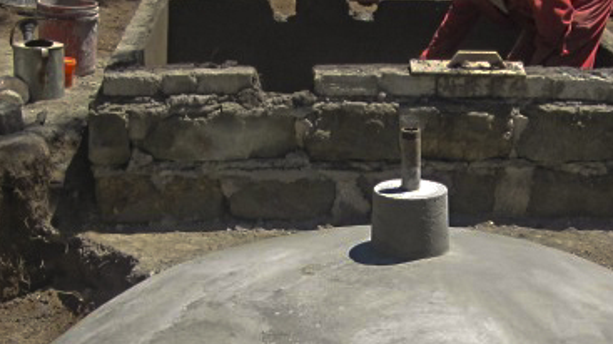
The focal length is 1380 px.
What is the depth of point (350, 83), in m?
7.352
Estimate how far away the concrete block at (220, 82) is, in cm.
733.6
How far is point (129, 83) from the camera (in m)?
7.344
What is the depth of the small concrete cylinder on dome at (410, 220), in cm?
515.6
